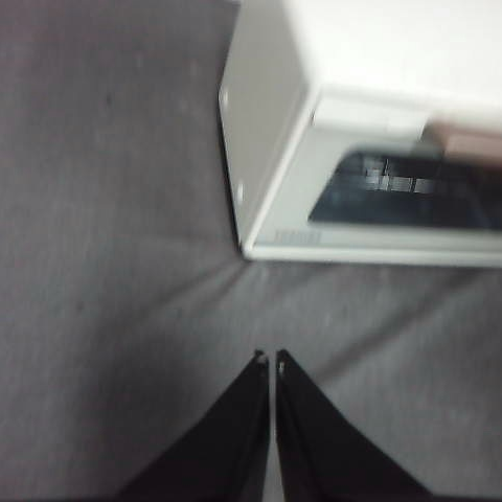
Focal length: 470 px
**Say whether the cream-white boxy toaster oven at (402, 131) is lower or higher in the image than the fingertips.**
higher

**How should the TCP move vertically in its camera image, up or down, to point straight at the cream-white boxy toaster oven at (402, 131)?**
up

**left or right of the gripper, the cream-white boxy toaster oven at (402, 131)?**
right

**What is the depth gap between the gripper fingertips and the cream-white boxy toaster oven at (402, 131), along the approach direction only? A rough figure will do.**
roughly 201 mm

